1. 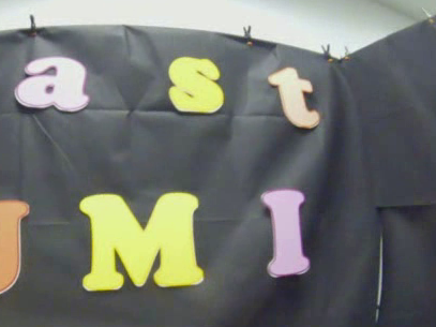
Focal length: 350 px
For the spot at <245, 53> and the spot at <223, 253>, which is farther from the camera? spot at <245, 53>
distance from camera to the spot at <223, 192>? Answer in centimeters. 113
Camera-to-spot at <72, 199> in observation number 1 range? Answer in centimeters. 97
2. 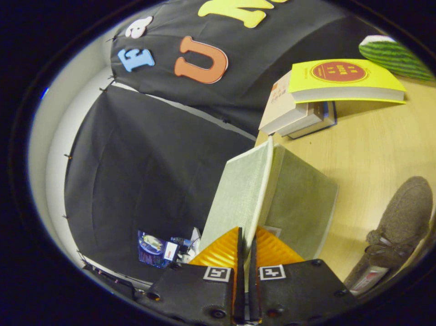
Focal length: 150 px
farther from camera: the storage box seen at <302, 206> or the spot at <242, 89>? spot at <242, 89>
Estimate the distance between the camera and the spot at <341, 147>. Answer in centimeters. 25
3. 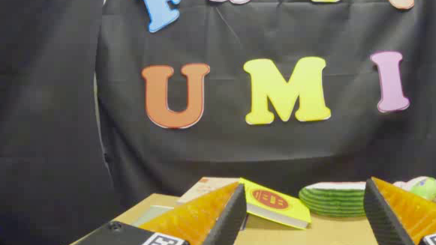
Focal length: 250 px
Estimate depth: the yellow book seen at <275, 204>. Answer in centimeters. 75
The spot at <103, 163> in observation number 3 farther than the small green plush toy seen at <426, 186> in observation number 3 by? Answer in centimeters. 58
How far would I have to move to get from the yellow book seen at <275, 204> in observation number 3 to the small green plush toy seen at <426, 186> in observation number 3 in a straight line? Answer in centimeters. 50
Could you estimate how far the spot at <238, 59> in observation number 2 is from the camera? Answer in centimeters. 50
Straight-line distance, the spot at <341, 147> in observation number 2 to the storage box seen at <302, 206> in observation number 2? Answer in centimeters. 21
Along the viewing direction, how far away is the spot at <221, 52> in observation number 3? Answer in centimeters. 107
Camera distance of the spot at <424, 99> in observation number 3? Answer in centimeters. 82
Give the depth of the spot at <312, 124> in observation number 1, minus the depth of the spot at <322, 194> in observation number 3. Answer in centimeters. 61
